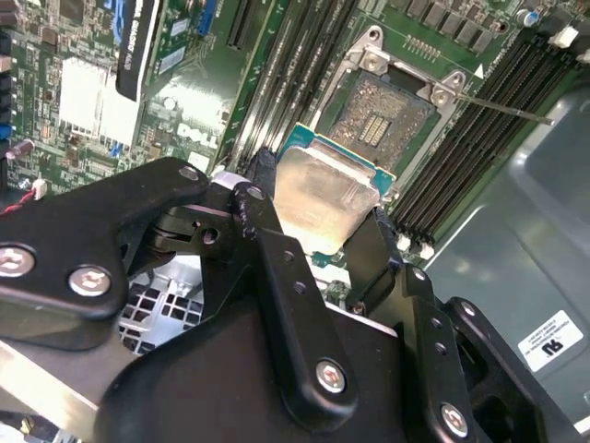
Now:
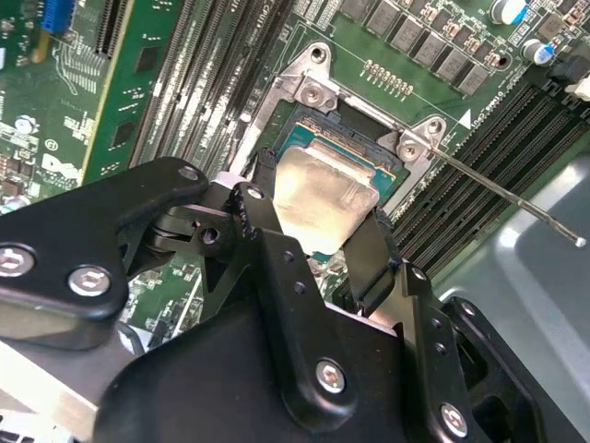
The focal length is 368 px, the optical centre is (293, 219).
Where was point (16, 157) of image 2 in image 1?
[160, 127]
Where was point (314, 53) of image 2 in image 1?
[371, 34]
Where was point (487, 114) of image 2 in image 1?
[494, 67]
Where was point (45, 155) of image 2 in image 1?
[180, 124]
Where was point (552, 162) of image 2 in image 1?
[544, 99]
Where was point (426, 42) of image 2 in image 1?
[448, 19]
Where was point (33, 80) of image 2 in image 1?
[179, 70]
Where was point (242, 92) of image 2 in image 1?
[322, 66]
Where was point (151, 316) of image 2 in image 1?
hidden
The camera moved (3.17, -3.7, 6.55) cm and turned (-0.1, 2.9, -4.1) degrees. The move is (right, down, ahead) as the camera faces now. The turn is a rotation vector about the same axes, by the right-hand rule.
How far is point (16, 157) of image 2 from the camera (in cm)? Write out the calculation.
In image 1: (160, 127)
Lens distortion: small
Corrected for the turn = (160, 127) rotated by (0.1, -2.9, 4.1) degrees = (146, 114)
Disparity in x = 146 - 16 = 130 px
Pixels from centre = 146 - 293 = -147 px
Depth = (focal length · move right - pixels from centre · move ahead) / disparity = (368 · 3.17 - (-147) · 6.55) / 130 = (1166.56 - (-962.85)) / 130 = 2129.41 / 130 = 16.4 cm
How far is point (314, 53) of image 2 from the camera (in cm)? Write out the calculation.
In image 1: (371, 34)
Lens distortion: small
Corrected for the turn = (371, 34) rotated by (0.1, -2.9, 4.1) degrees = (365, 40)
Disparity in x = 365 - 314 = 51 px
Pixels from centre = 365 - 293 = 72 px
Depth = (focal length · move right - pixels from centre · move ahead) / disparity = (368 · 3.17 - 72 · 6.55) / 51 = (1166.56 - 471.6) / 51 = 694.96 / 51 = 13.6 cm
